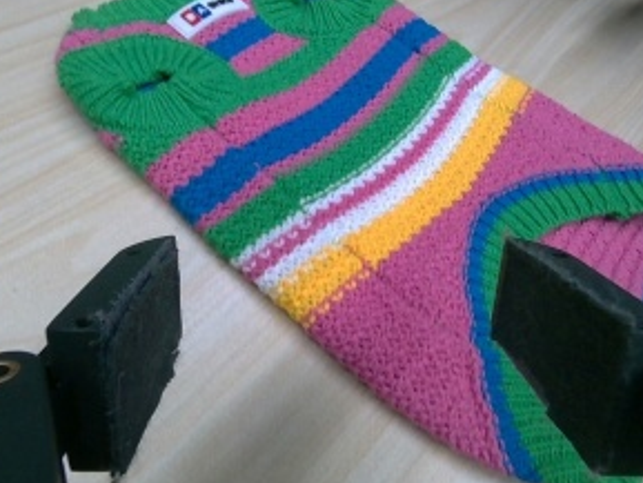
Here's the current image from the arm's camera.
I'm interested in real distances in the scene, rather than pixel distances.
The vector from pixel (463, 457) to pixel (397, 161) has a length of 0.108 m.
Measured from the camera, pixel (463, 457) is 0.145 m away.
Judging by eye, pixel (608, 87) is 0.255 m from the camera.
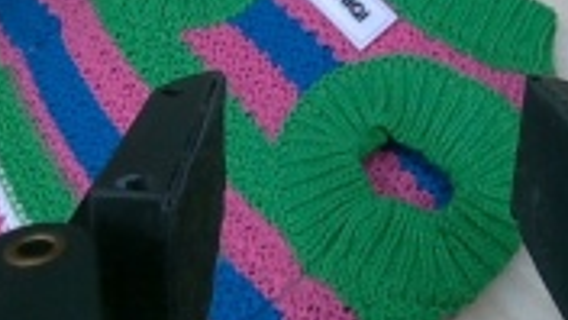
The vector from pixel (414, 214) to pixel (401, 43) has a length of 0.048 m.
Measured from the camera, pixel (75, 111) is 0.200 m away.
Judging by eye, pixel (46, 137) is 0.200 m from the camera.
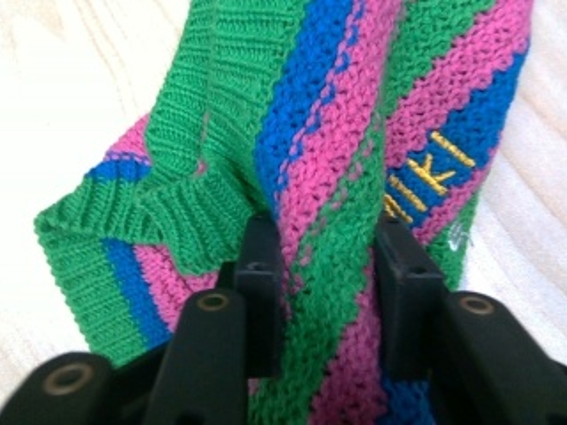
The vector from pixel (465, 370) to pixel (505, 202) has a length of 0.080 m.
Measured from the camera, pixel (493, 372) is 0.052 m away.
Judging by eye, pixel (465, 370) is 0.057 m from the camera.
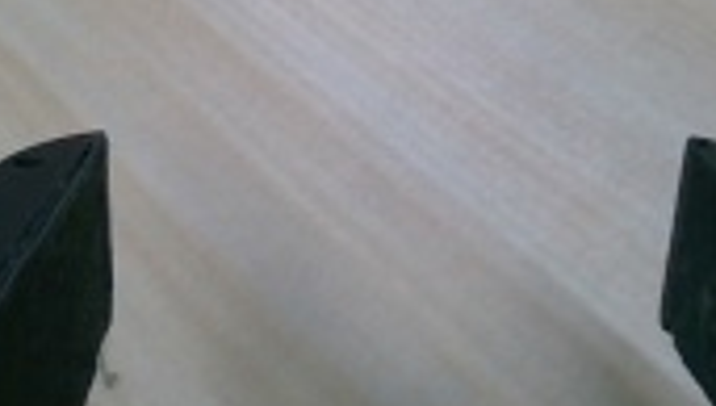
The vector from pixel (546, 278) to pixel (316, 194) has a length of 0.036 m.
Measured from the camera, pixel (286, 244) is 0.137 m away.
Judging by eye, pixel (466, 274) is 0.131 m from the camera.
